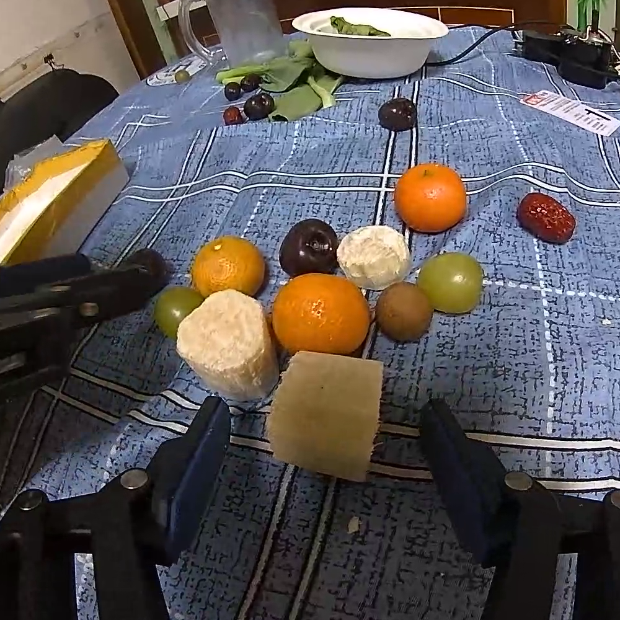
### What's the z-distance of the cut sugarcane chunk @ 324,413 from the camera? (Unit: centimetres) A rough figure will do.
Roughly 10 centimetres.

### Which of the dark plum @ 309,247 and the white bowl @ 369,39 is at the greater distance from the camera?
The white bowl.

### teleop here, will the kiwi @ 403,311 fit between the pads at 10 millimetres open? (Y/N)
N.

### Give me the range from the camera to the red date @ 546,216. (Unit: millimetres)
Roughly 153 millimetres.

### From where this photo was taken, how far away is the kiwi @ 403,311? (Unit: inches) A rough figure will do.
Roughly 5 inches.

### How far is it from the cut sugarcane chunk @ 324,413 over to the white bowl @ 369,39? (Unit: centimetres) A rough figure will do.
Roughly 30 centimetres.

